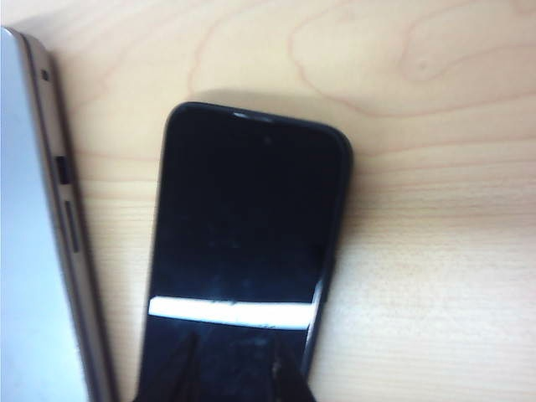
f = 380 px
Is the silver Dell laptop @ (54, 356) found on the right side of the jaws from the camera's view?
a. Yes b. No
b

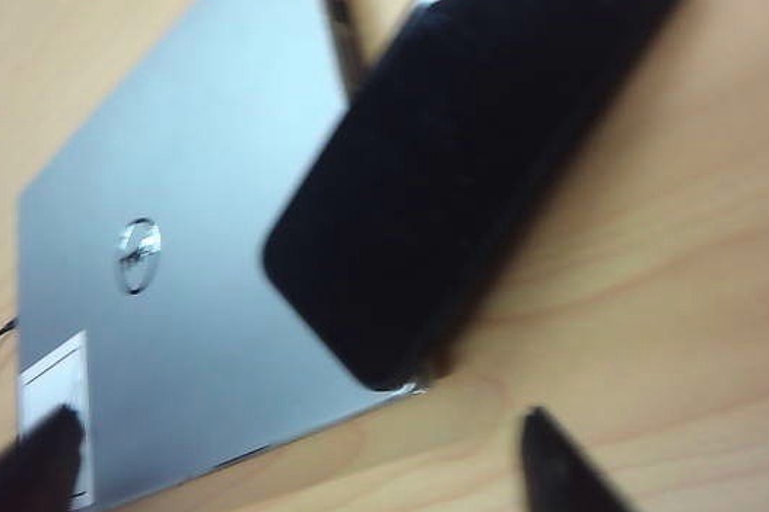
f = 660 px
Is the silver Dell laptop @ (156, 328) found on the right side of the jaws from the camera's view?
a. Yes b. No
b

